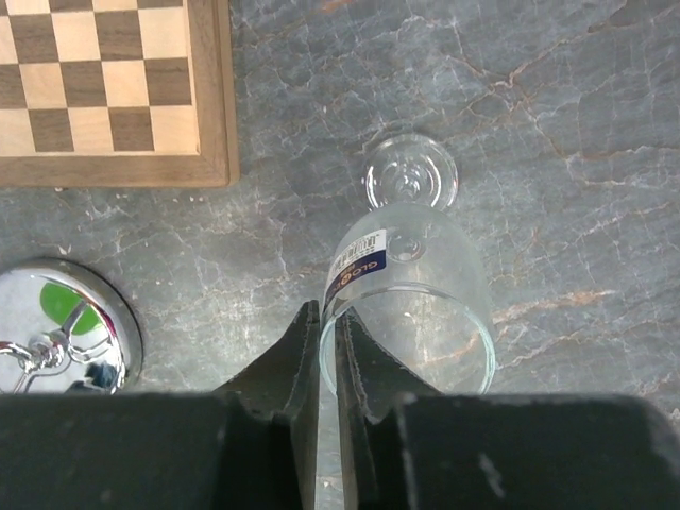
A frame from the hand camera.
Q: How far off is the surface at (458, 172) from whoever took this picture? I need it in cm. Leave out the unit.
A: 32.4
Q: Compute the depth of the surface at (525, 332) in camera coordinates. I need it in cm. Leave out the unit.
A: 35.0
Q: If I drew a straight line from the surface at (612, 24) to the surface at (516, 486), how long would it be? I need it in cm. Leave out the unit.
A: 34.4
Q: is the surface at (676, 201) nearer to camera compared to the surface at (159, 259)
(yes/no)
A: yes
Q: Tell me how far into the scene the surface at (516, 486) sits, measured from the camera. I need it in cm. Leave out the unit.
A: 3.0
